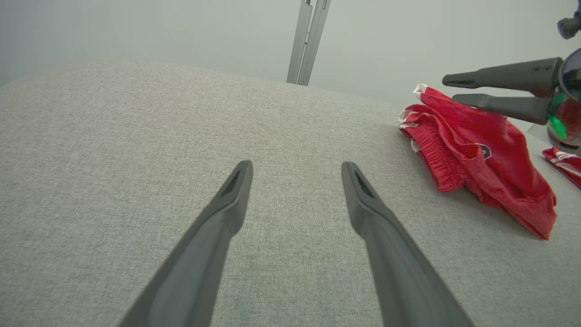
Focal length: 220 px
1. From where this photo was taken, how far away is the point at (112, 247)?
14.2 centimeters
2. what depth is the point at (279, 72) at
70.1 centimeters
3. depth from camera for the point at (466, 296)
16.7 centimeters
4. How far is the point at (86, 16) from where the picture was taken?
57.6 centimeters
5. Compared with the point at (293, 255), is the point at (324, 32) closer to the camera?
No
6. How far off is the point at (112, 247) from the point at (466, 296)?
26.5 centimeters
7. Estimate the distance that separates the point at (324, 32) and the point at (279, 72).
17.4 centimeters
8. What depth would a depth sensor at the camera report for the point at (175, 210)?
16.9 centimeters
